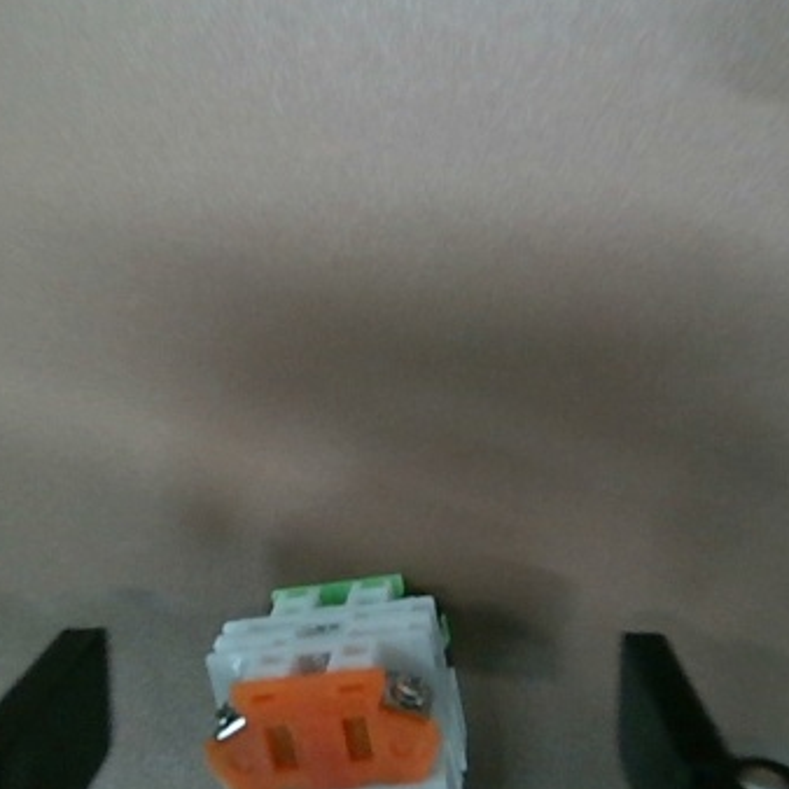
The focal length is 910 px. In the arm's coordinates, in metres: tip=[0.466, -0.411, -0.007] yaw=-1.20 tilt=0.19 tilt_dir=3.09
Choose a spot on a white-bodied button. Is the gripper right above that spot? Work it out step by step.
White-bodied button: pixel (334, 759)
Going straight down, the gripper lands at: (366, 655)
Error right in the picture ≈ -0.001 m
Error up in the picture ≈ 0.001 m
Picture right, in the arm's axes = (cos(yaw), sin(yaw)) = (cos(-1.20), sin(-1.20)) = (0.362, -0.932)
Picture up, in the arm's axes = (-sin(yaw), cos(yaw)) = (0.932, 0.362)
Move = error right · picture right + error up · picture up = -0.001 · (0.362, -0.932) + 0.001 · (0.932, 0.362) = (0.001, 0.001) m
Target = tip + move = (0.466, -0.411) + (0.001, 0.001) = (0.467, -0.410) m
Distance to move = √(0.001² + 0.001²) = 0.001 m
Lined up (within 0.02 m)? 0.001 < 0.02, so yes
